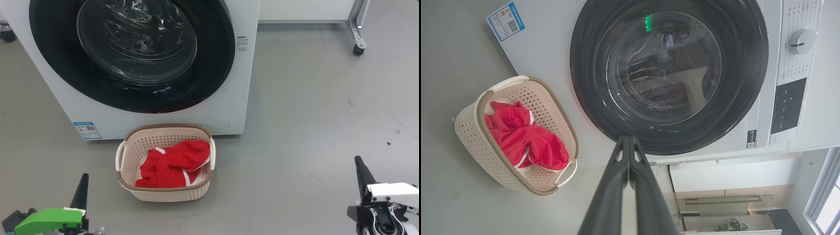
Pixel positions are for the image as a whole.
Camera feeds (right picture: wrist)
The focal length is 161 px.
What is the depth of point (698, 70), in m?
0.416
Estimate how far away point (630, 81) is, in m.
0.465
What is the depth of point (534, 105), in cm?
44.4
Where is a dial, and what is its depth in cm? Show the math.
Position in the image: (802, 41)
Edge pixels: (802, 28), (802, 54)
Apparent span = 54 - 28 = 26 px
Real span ≈ 5.0 cm
Distance from the camera = focal length · real span / apparent span = 161 · 5.0 / 26 = 31.0 cm
